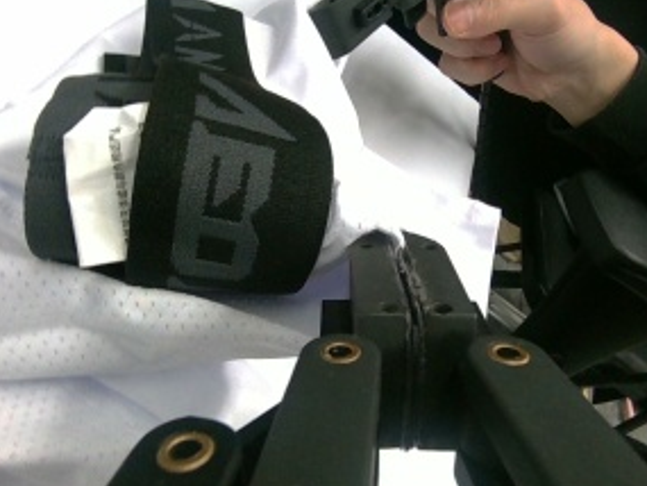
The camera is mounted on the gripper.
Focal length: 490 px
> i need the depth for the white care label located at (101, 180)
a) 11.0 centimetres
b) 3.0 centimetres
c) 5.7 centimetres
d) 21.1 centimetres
a)
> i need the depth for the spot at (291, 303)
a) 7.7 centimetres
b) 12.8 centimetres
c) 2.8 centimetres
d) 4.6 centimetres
b)
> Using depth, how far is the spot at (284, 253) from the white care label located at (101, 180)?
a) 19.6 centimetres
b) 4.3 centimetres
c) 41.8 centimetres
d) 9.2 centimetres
b)
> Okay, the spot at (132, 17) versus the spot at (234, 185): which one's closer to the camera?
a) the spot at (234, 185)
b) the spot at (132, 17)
a)
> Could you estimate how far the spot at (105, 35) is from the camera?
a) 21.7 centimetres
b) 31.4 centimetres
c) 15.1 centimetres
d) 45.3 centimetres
a)
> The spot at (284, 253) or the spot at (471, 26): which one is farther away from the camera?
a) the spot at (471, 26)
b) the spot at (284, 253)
a)
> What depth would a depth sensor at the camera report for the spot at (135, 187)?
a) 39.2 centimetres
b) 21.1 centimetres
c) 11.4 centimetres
c)
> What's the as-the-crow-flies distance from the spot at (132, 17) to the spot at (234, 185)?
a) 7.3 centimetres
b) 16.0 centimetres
b)
